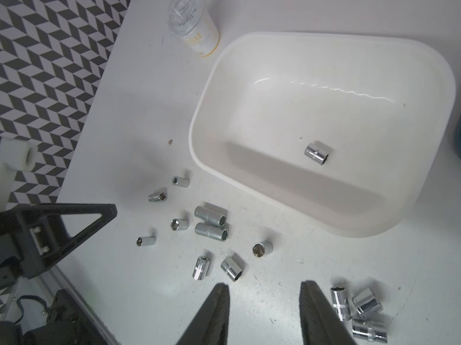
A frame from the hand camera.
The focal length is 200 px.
Operator: From fingertips to the short socket at (202, 263), what's the distance? Use cm. Number only.
Robot: 19.2
Operator: How far is it from the fingertips to the small socket at (181, 182)? Use cm. Number only.
Robot: 23.6
